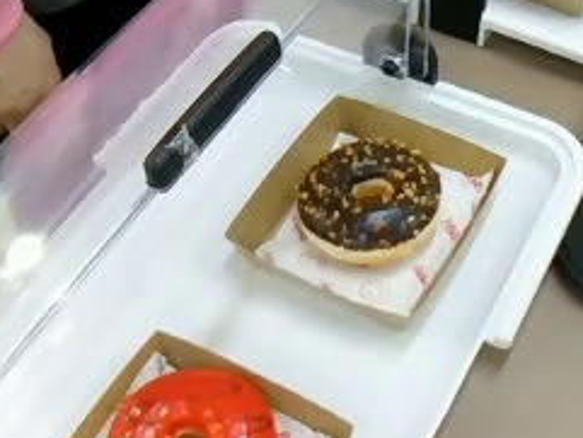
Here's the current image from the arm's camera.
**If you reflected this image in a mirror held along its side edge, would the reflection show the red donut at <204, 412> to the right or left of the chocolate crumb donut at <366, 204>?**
Right.

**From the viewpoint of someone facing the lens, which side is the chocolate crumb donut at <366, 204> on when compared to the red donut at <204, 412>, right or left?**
Left.

